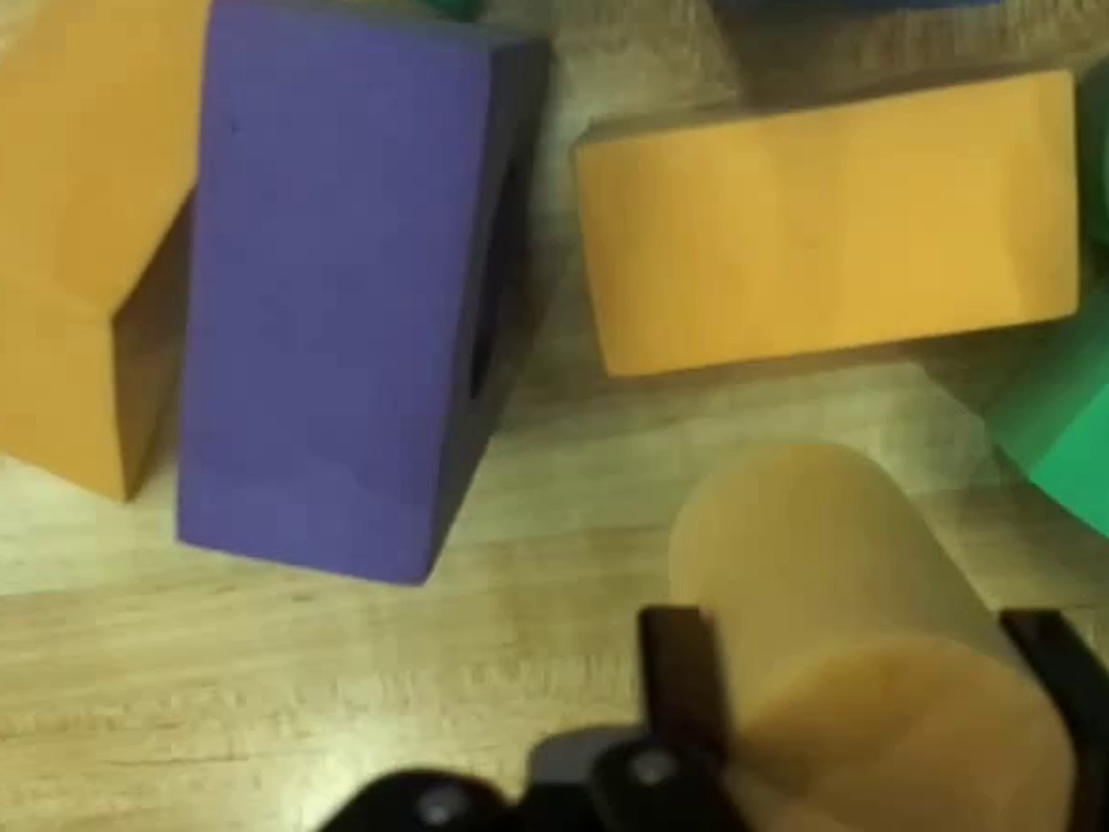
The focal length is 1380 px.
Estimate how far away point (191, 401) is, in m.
0.187
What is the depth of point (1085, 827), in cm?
14.1
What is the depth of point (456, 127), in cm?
17.2
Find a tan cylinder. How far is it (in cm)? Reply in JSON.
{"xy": [904, 763], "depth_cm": 14.2}
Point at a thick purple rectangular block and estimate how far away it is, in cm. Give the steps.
Pixel: (369, 104)
Endpoints: (325, 569), (382, 9)
Size in pixels = √((382 − 325)² + (569 − 9)²) = 563 px
True size ≈ 7.4 cm
Distance = focal length × true size ÷ size in pixels = 1380 × 7.4 ÷ 563 = 18.1 cm
